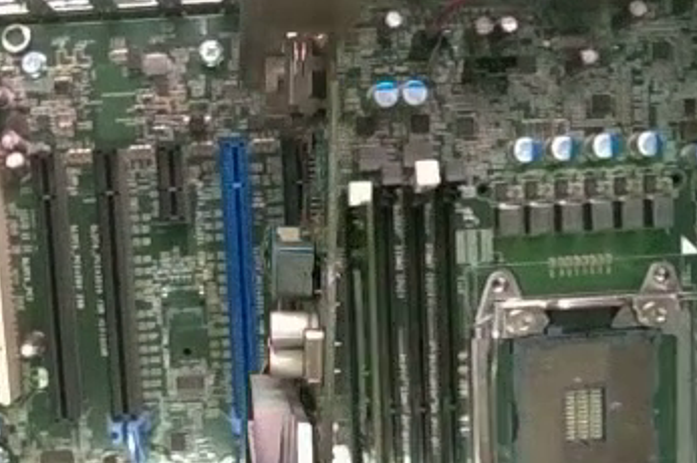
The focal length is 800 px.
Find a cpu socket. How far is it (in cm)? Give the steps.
Location: (589, 419)
Endpoints: (475, 418), (692, 407)
Span in pixels = sqrt((692 - 475)**2 + (418 - 407)**2) = 217 px
Actual span ~ 7.7 cm
Depth = focal length * actual span / span in pixels = 800 * 7.7 / 217 = 28.4 cm
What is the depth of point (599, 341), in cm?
27.0
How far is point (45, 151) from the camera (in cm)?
25.8
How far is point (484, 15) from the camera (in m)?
0.260
